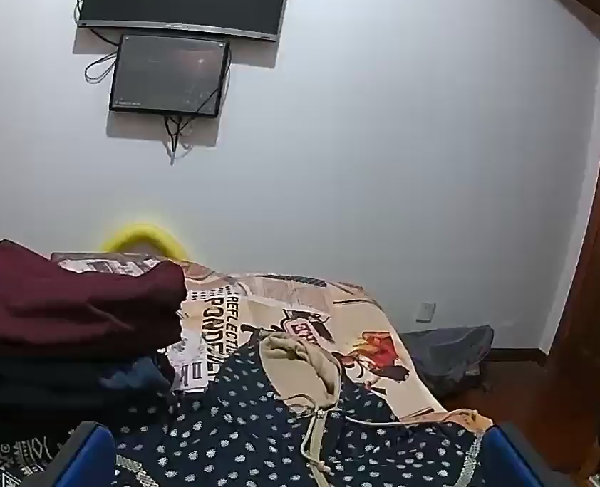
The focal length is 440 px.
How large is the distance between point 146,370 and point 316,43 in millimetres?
1432

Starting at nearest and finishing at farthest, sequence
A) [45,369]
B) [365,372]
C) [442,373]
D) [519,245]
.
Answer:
[45,369] → [365,372] → [442,373] → [519,245]

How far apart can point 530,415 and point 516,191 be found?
40.65 inches

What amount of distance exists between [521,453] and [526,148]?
6.860ft

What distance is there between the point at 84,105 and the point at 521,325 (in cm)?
229.3

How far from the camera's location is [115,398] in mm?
421

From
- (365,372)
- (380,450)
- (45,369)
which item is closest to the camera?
(45,369)

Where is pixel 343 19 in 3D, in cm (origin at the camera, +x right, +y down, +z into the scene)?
(16.6, -87.1, 152.7)

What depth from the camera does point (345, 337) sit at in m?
0.886

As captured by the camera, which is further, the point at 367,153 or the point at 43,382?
the point at 367,153

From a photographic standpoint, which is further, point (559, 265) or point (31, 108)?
point (559, 265)

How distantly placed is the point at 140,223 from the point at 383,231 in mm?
964

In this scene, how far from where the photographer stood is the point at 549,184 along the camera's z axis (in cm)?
192.2

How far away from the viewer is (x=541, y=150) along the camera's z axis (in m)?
1.866

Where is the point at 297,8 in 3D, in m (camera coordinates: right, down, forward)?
(-0.008, -0.893, 1.480)

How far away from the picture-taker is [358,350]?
864mm

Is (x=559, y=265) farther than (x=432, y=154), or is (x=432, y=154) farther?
(x=559, y=265)

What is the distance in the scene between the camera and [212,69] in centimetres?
141.0

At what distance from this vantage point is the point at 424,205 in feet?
5.896

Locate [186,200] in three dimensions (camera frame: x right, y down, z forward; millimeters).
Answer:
(-417, -165, 1578)

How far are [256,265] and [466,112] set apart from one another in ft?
3.620

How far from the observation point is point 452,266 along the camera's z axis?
1910 mm

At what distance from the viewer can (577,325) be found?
1.902 metres
